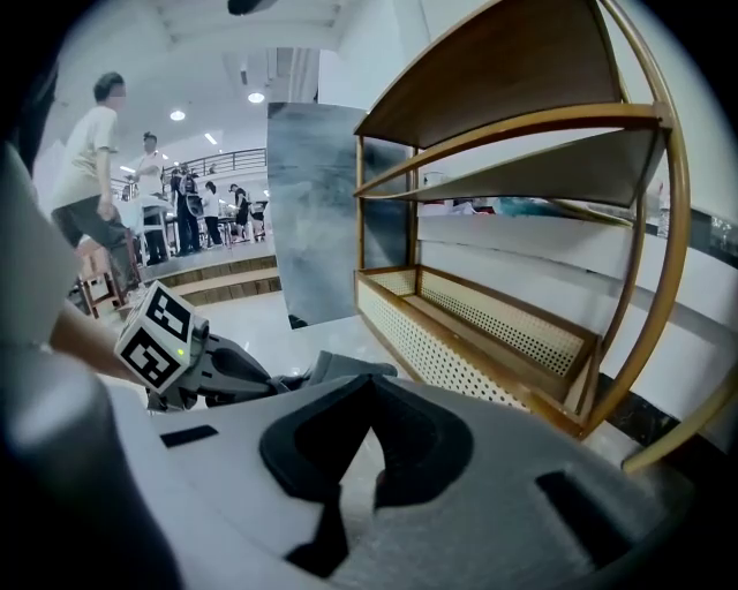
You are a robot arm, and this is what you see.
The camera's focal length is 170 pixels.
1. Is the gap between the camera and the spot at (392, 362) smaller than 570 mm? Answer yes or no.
yes
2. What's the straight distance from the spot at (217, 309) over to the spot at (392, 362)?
1024 mm
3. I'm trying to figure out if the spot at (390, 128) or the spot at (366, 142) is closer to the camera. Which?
the spot at (390, 128)
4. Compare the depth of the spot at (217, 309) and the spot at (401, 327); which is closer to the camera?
the spot at (401, 327)
